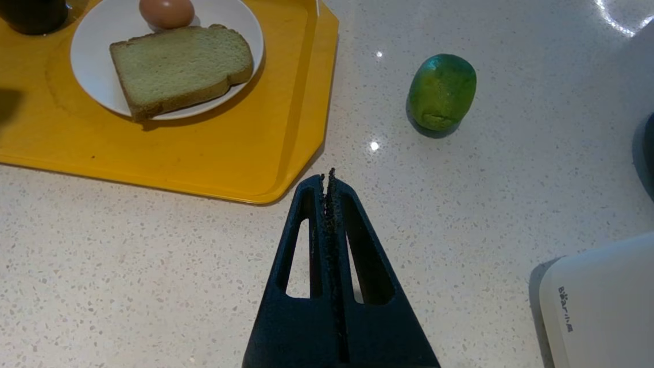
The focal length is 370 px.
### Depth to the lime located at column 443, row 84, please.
32.8 centimeters

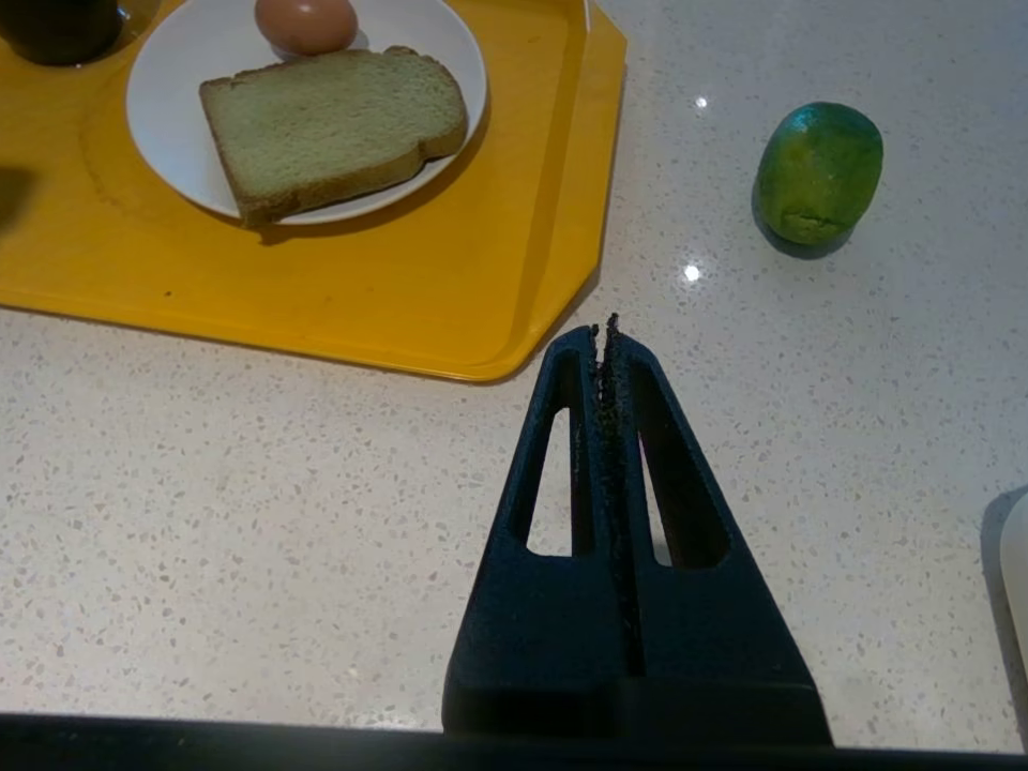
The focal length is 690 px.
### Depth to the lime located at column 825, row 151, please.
32.8 centimeters

